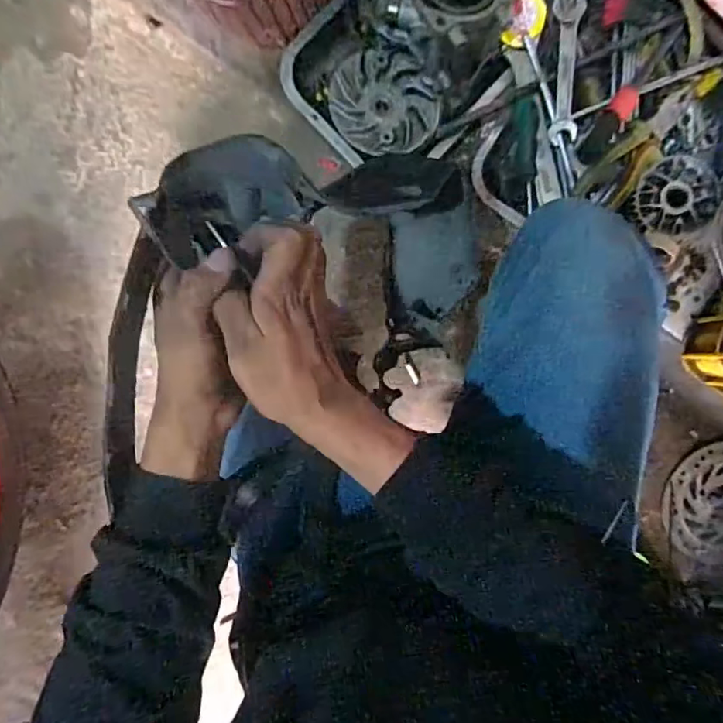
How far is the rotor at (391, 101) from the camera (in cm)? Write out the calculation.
Edge pixels: (326, 100), (443, 100)
Physical size ≈ 12.3 cm
Size in pixels = 443 - 326 = 117 px
Focal length ≈ 540 px
Distance = focal length × physical size / size in pixels = 540 × 12.3 / 117 = 56.8 cm
